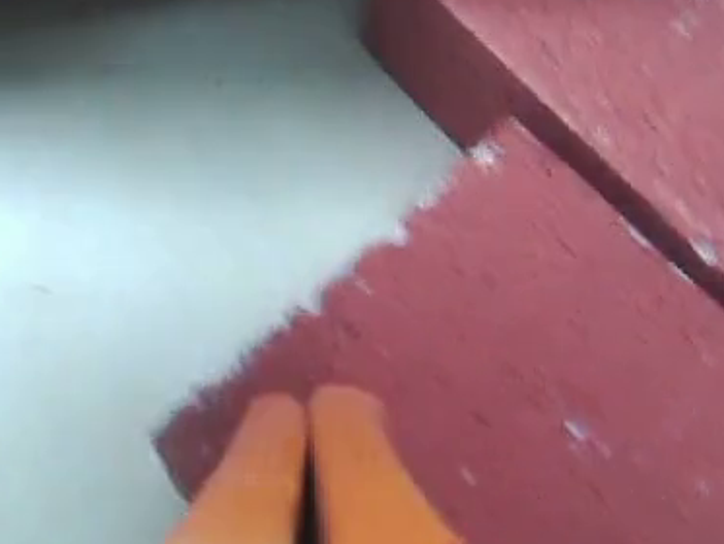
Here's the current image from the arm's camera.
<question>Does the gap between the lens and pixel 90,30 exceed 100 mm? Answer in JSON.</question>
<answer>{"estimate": true}</answer>
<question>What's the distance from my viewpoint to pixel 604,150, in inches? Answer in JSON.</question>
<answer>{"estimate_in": 9.3}</answer>
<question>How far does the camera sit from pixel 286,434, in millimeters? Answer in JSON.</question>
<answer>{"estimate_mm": 102}</answer>
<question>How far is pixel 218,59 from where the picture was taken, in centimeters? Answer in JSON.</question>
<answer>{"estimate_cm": 29.0}</answer>
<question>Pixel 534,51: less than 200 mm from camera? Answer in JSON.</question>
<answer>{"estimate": false}</answer>
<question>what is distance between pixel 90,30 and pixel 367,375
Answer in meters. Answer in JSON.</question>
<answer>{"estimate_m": 0.151}</answer>
